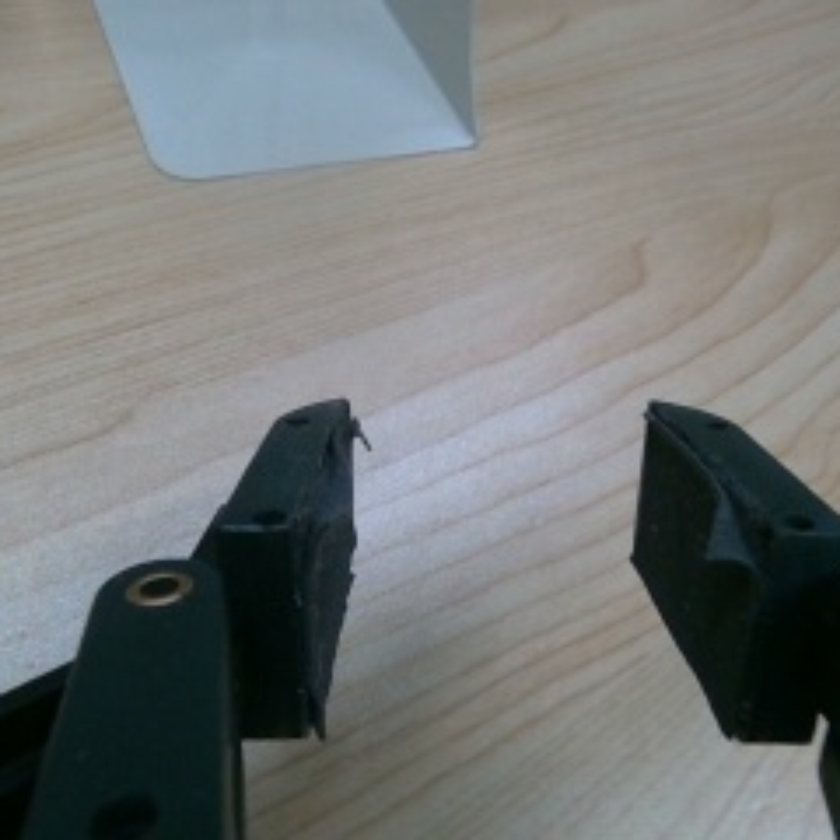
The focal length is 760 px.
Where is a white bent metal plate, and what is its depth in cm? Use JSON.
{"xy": [271, 82], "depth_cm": 20.6}
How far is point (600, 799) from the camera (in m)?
0.122
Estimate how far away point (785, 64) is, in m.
0.275
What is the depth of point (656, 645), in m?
0.138
